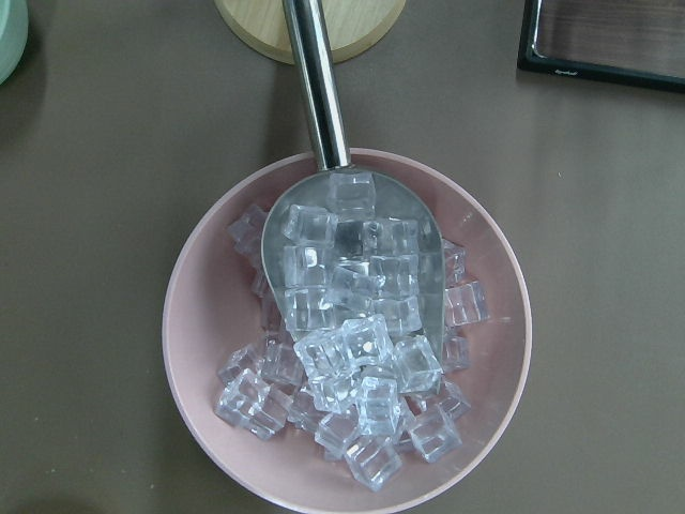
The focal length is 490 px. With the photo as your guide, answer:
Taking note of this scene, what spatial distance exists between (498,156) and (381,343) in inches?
7.10

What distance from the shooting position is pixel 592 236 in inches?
14.49

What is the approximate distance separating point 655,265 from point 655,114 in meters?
0.113

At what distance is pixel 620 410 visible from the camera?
0.366 m

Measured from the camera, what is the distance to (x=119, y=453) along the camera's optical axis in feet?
1.183

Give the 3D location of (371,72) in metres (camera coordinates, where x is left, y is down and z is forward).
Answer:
(-0.021, -0.136, 0.369)

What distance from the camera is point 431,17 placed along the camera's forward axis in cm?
37.0

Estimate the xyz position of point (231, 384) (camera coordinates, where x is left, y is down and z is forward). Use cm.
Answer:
(6.8, 7.9, 30.1)

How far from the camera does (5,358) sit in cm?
36.1

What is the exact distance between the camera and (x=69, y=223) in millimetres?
363

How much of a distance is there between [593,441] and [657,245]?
0.153 m

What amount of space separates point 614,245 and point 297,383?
0.254 m

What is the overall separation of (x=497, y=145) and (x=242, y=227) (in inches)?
7.88

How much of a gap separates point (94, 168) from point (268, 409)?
0.717 ft

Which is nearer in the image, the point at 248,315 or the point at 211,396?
the point at 211,396

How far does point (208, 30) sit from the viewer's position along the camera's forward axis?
36.8 cm

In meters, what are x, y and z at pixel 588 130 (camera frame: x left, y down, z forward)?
(-0.183, -0.094, 0.370)

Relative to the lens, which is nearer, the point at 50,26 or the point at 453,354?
the point at 453,354

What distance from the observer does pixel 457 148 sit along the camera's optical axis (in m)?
0.368

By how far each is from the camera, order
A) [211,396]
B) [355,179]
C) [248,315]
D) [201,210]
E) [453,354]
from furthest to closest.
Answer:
1. [201,210]
2. [248,315]
3. [453,354]
4. [211,396]
5. [355,179]

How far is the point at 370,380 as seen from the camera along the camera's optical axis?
27.5cm

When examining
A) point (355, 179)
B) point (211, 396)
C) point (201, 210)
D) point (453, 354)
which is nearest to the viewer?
point (355, 179)

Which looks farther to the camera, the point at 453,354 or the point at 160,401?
the point at 160,401
